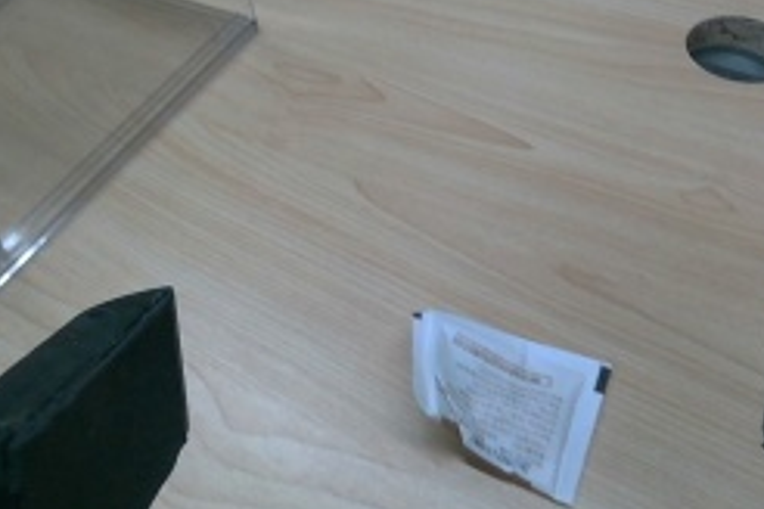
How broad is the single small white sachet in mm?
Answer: The single small white sachet: about 60 millimetres.
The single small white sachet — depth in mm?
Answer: It's roughly 214 millimetres from the lens.
